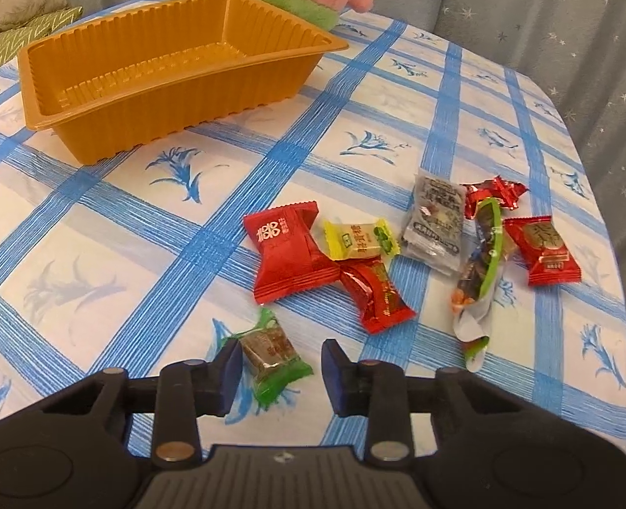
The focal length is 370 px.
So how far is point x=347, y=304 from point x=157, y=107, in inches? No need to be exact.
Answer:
8 inches
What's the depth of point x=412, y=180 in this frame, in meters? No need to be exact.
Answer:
0.29 meters
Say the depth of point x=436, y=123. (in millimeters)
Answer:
360 millimeters
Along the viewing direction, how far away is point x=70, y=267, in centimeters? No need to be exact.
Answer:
19 centimeters
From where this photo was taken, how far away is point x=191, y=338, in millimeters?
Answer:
178 millimeters
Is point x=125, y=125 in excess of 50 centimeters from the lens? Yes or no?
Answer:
no
